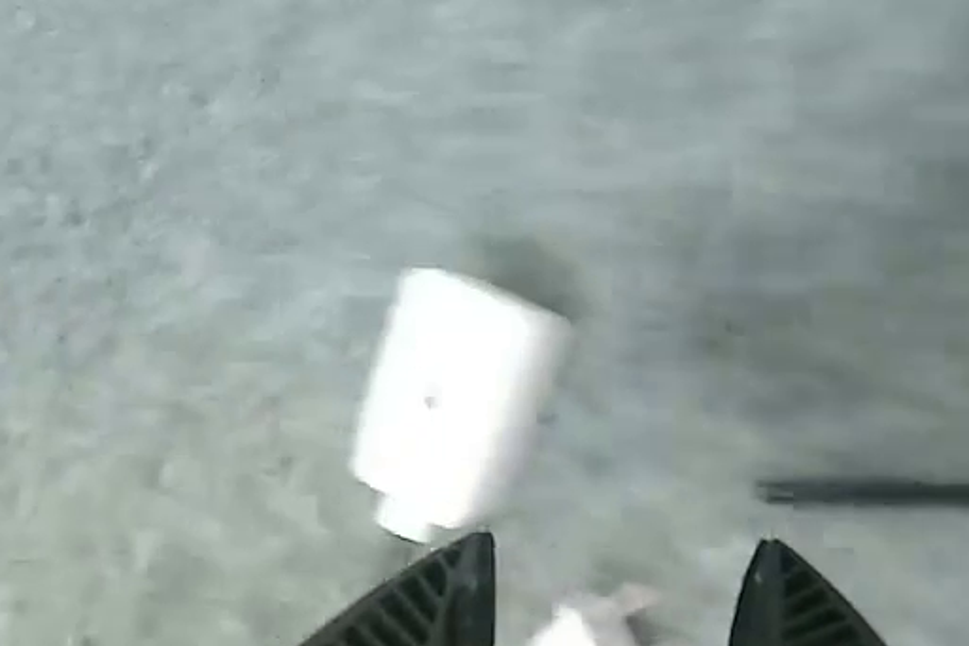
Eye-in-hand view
What width must the gripper clear to close on the white plug at pixel <469, 356>?
a: 2.4 centimeters
b: 1.6 centimeters
c: 5.5 centimeters
d: 3.6 centimeters
d
The white plug at pixel <469, 356> — depth?
a: 9.0 centimeters
b: 33.6 centimeters
c: 4.6 centimeters
d: 17.3 centimeters
d
